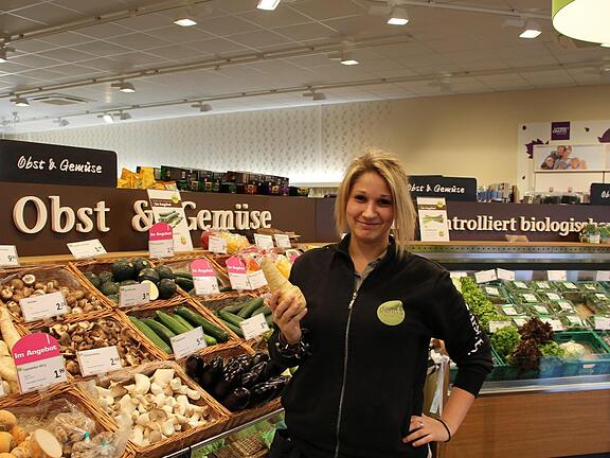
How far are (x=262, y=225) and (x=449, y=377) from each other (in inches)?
63.6

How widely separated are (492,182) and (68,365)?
10.2m

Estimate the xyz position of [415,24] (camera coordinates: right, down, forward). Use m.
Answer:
(1.36, -2.52, 7.29)

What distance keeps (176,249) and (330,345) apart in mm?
1764

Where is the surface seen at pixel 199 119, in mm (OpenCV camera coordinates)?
(-2610, -2713, 14550)

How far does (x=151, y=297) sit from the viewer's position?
274 centimetres

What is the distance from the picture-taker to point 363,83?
1064cm

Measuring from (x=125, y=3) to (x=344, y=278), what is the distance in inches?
240

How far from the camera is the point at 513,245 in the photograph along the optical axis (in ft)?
14.3

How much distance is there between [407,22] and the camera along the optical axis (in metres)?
6.91

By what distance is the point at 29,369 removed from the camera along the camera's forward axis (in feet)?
6.39

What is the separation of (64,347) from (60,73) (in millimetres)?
9227

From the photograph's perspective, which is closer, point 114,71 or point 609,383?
point 609,383

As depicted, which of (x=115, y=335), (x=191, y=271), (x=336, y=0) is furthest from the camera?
(x=336, y=0)

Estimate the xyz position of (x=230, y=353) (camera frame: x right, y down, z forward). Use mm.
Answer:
(-354, 589, 2786)

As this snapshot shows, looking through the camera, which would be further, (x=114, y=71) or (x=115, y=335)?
(x=114, y=71)

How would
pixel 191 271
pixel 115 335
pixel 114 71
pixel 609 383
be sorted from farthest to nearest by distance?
pixel 114 71 > pixel 609 383 > pixel 191 271 > pixel 115 335

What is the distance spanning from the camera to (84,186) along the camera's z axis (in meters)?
3.09

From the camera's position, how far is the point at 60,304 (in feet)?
7.69

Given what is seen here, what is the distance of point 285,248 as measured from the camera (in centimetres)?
388

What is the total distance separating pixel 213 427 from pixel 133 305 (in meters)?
0.69

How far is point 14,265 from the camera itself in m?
2.44

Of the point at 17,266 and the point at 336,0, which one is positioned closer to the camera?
the point at 17,266
